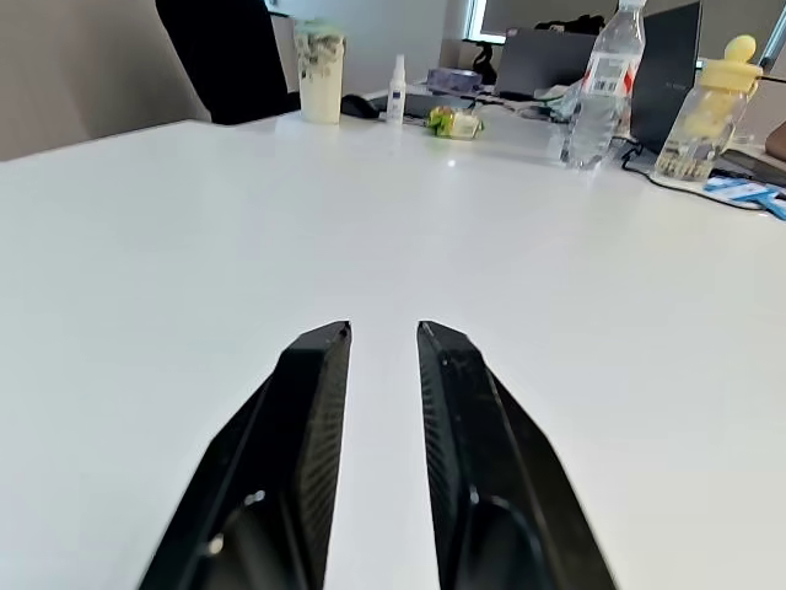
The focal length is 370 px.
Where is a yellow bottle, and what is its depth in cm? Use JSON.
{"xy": [705, 106], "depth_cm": 51.5}
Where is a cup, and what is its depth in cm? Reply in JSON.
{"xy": [321, 74], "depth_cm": 60.0}
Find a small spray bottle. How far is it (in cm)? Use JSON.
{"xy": [397, 87], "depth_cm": 68.2}
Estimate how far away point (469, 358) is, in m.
0.072
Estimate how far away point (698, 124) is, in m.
0.527
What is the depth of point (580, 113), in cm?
53.5
